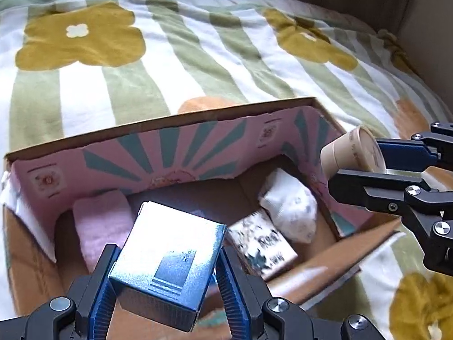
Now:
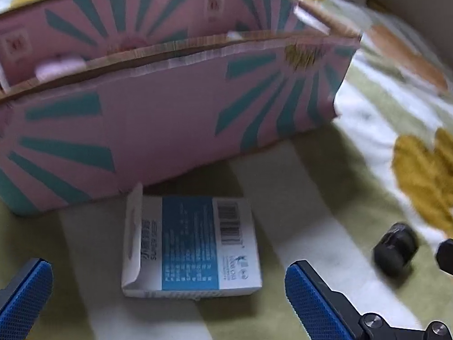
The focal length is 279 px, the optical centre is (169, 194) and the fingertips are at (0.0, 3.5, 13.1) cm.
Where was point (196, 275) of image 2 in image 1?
out of view
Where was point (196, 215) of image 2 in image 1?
out of view
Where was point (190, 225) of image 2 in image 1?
out of view
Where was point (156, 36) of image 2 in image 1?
[203, 168]
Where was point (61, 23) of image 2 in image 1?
[101, 162]
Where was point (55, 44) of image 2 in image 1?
[94, 182]
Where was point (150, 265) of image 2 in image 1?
out of view
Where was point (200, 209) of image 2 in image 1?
out of view
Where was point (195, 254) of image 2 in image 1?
out of view
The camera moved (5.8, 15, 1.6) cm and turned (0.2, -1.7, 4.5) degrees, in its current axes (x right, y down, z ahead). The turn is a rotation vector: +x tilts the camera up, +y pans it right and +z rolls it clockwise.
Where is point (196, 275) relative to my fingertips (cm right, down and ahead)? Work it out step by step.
In image 1: out of view, so can't triangulate
Estimated depth ~ 16.0 cm
Right of the camera ~ 1.6 cm
Down from the camera ~ 4.8 cm
Offset = (right, down, depth) - fingertips = (1.6, 4.8, 16.0) - (0.0, 3.5, 13.1) = (1.6, 1.3, 2.9) cm
Is that point where the fingertips would close? no
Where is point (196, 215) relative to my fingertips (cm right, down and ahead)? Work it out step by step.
In image 1: out of view, so can't triangulate
Estimated depth ~ 18.4 cm
Right of the camera = (x - centre x) * depth / focal length = (196 - 169) * 18.4 / 279 = 1.8 cm
Down from the camera = (y - centre y) * depth / focal length = (215 - 194) * 18.4 / 279 = 1.4 cm
Offset = (right, down, depth) - fingertips = (1.8, 1.4, 18.4) - (0.0, 3.5, 13.1) = (1.8, -2.1, 5.3) cm
Is that point where the fingertips would close? no
